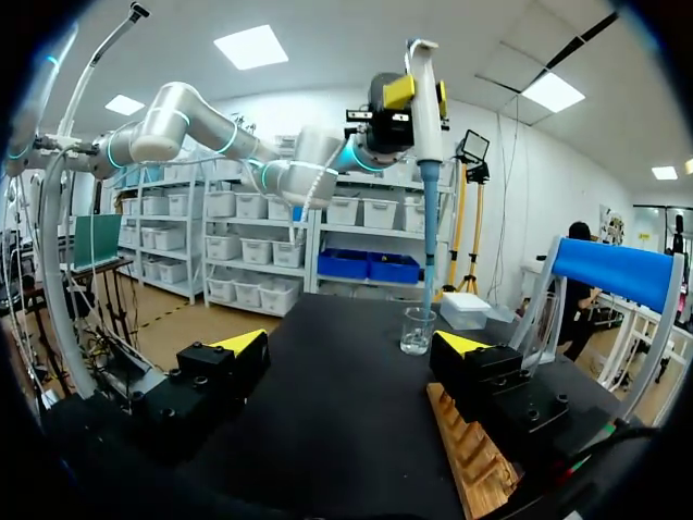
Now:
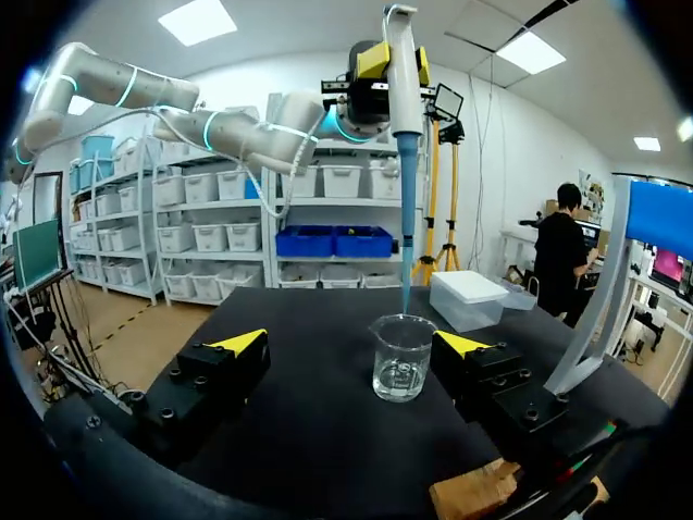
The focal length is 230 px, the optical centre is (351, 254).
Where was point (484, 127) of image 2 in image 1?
[509, 165]
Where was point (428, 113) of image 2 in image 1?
[457, 156]
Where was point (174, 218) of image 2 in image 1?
[219, 228]
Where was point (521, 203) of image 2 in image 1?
[540, 240]
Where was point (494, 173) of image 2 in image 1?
[517, 210]
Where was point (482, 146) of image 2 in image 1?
[506, 183]
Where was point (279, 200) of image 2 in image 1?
[323, 225]
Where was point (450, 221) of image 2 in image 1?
[472, 254]
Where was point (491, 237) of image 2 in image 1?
[511, 272]
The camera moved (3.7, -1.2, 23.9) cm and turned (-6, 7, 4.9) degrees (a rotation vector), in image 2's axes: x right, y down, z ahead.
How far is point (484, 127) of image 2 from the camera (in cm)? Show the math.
Match in image 1: (509, 165)
Lens distortion: too large to triangulate
Depth ~ 200.2 cm
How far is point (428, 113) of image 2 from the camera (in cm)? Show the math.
Match in image 1: (457, 156)
Lens distortion: too large to triangulate
Depth ~ 134.2 cm
